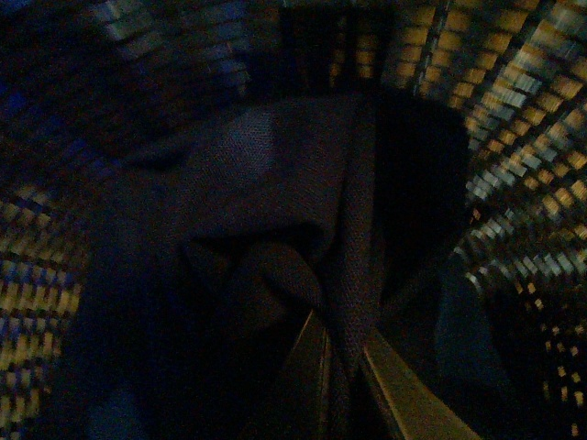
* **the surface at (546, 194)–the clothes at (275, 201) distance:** 17.4 cm.
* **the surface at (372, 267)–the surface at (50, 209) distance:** 20.4 cm.
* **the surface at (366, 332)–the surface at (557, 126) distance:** 16.7 cm.
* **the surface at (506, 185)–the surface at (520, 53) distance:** 8.1 cm.
